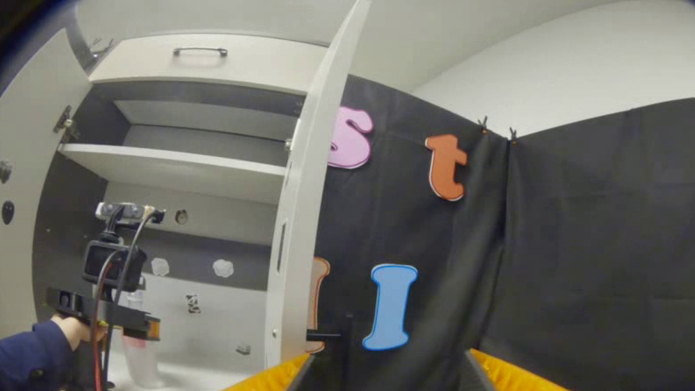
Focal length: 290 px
- For the point at [388, 269] and the point at [292, 87], how much farther from the camera is the first? Answer in cm. A rough figure will do. Write numbers in words.
- Thirty-seven centimetres.
- For the point at [491, 59] and the point at [399, 165], how much farther from the camera is the first? Answer in cm. A rough figure will do. Write numbers in words.
- Forty-eight centimetres.
- For the point at [484, 59] and the point at [455, 243], how much farther from the camera is the first? Answer in cm. A rough figure will do. Write numbers in words.
- Fifty-three centimetres.
- What's the depth to the point at [467, 163]? Answer in cm. A rough figure will do. Write numbers in words.
- One hundred three centimetres.
- I'm wondering how far the point at [467, 163] is from the point at [491, 59]. Answer in cm. A rough figure will do. Write numbers in words.
- One hundred centimetres.
- From the point at [292, 87], how far is the point at [455, 243]? Answer in cm. A rough figure will do. Write numbers in words.
- Seventy-nine centimetres.
